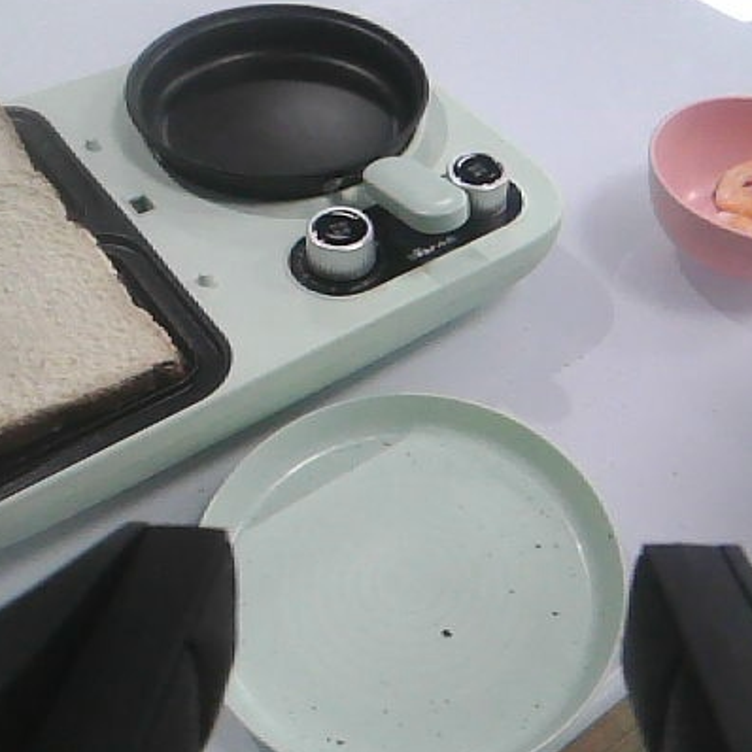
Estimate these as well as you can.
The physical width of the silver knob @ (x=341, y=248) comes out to 32 mm.
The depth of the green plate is 414 mm.
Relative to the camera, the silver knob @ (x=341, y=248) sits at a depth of 432 mm.
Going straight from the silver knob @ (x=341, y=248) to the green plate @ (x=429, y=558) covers 148 mm.
